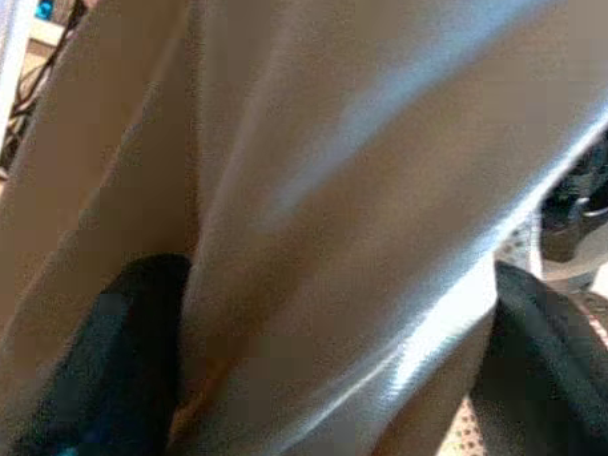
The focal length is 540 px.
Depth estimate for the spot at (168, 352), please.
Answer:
~2.9in.
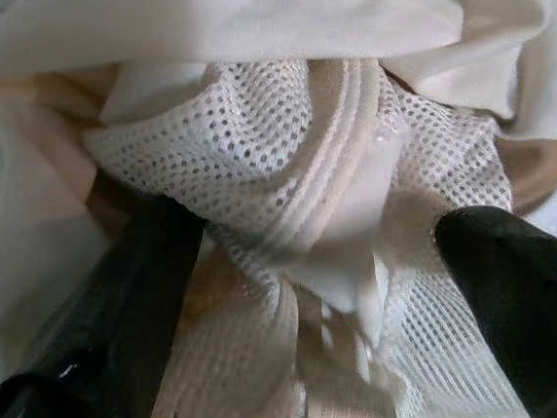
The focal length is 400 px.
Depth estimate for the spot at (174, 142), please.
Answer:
~3.1in.
